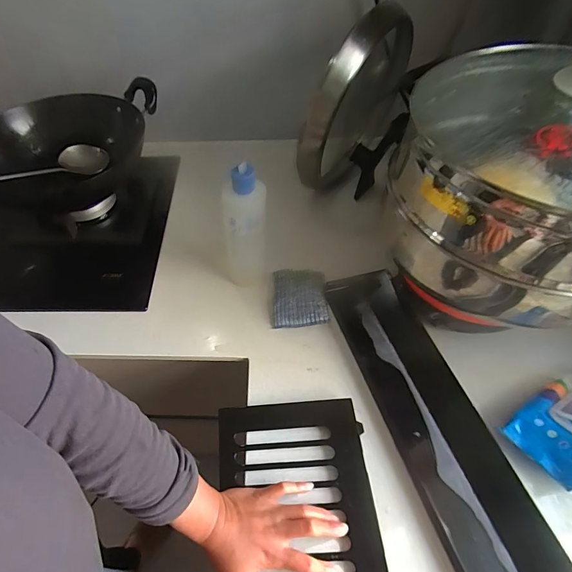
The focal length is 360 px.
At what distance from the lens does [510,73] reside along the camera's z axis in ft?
1.770

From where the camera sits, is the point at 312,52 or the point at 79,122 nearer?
the point at 79,122

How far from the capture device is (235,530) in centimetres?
37.9

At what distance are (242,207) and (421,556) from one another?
0.476 metres

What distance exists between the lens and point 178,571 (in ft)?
3.255

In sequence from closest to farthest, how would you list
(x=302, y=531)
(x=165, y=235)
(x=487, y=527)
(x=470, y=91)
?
(x=302, y=531) < (x=487, y=527) < (x=470, y=91) < (x=165, y=235)

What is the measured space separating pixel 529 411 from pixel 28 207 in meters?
0.802

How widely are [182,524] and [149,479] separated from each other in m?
0.074

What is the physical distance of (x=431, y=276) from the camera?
54.9 cm

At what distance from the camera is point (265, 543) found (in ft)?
1.236

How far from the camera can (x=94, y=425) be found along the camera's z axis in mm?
267

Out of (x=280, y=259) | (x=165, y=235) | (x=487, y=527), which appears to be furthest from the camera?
(x=280, y=259)

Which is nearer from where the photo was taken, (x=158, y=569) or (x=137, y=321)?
(x=137, y=321)

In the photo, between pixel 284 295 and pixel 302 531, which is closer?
pixel 302 531

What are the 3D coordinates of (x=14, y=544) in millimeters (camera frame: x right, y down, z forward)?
(-155, 148, 176)

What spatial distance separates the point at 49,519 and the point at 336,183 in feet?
2.564

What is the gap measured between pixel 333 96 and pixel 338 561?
2.134 feet

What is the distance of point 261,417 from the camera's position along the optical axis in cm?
49.2

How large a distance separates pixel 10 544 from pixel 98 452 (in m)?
0.102

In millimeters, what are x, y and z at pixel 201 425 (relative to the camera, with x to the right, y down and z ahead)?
(-225, 369, 904)

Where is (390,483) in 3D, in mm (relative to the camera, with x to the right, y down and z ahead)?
(128, 250, 457)

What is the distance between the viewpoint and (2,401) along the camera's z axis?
204 mm

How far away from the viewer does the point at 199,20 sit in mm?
743
